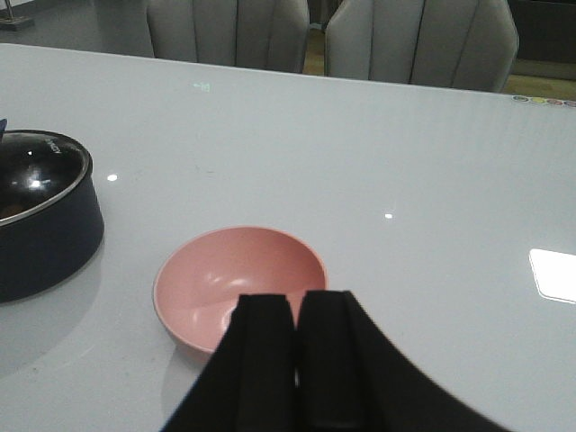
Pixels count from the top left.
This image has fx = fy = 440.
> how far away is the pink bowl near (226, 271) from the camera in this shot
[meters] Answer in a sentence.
The pink bowl near (226, 271) lies at roughly 0.395 meters from the camera.
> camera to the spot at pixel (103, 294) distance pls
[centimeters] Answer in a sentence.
The distance from the camera to the spot at pixel (103, 294) is 40.6 centimeters.
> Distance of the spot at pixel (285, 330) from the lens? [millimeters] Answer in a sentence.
The estimated depth of the spot at pixel (285, 330) from the camera is 94 millimeters.
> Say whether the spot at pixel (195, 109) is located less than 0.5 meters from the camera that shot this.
No
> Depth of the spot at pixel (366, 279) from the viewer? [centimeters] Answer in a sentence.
From where the picture was taken, the spot at pixel (366, 279) is about 42.9 centimeters away.
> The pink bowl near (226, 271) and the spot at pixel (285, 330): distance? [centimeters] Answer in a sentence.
A straight line from the pink bowl near (226, 271) to the spot at pixel (285, 330) would be 30.7 centimeters long.
